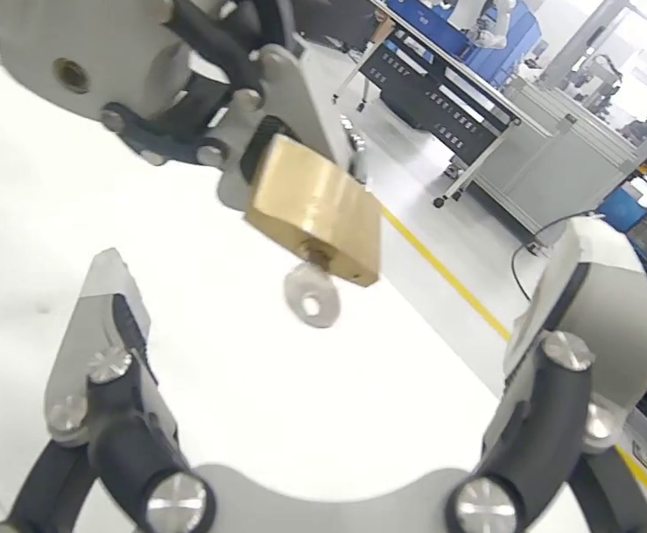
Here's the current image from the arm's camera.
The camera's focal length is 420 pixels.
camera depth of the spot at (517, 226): 3.275 m
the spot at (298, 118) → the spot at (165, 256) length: 0.308 m
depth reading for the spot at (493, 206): 3.325 m
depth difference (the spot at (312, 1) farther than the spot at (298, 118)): 3.496 m
